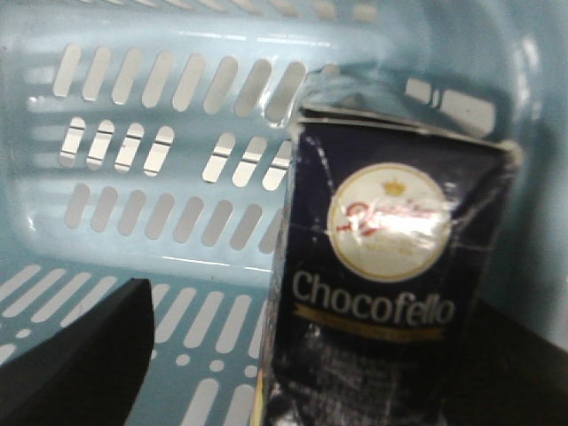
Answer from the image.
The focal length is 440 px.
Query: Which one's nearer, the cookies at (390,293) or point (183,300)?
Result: the cookies at (390,293)
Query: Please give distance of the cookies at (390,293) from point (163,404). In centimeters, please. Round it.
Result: approximately 15 centimeters
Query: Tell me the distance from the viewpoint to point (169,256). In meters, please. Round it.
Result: approximately 0.27 meters
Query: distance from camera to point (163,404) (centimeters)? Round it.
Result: approximately 20 centimeters
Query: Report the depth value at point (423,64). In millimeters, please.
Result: approximately 196 millimeters
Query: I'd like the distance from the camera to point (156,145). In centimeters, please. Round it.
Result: approximately 25 centimeters
